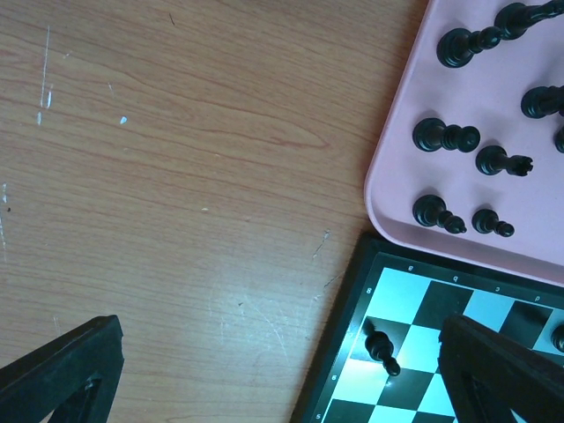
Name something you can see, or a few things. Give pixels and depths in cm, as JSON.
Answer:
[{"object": "wooden worktop", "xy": [176, 176], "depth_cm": 18.8}]

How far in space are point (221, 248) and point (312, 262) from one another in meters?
0.056

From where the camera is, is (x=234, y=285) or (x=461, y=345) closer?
(x=461, y=345)

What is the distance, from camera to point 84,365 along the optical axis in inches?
3.07

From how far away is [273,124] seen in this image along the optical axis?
0.614ft

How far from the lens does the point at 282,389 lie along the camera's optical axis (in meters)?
0.236

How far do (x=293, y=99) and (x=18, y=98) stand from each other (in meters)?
0.136

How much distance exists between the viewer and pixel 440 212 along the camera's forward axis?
0.652 ft

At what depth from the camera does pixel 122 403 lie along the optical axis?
223 millimetres

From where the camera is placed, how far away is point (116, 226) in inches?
7.50

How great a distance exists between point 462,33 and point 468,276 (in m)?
0.138

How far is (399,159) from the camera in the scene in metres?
0.199

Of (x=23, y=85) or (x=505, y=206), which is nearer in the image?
(x=23, y=85)

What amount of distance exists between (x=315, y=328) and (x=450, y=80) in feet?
0.556

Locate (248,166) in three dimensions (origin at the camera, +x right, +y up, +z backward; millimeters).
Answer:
(-16, 26, -192)

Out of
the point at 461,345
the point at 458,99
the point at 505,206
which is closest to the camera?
the point at 461,345

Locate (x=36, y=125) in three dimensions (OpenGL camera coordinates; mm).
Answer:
(-122, 44, -172)

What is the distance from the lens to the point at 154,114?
0.178m
